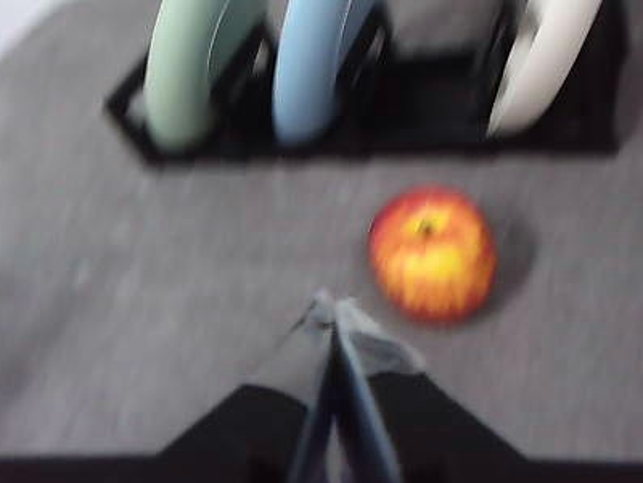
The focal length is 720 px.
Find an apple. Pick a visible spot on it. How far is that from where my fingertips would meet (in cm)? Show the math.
Where the fingertips would meet: pixel (335, 317), depth ~ 13.4 cm
Apple: pixel (431, 255), depth ~ 37.9 cm
Ahead = object depth - fingertip depth = 37.9 - 13.4 = 24.5 cm
Right of the fingertips ~ 5.0 cm
Down from the fingertips ~ 1.5 cm
Total distance = sqrt(ahead**2 + right**2 + down**2) = sqrt(24.5**2 + 5.0**2 + 1.5**2) = 25.0 cm
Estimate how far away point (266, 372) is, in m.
0.101
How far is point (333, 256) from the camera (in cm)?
49.4
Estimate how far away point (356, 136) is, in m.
0.543
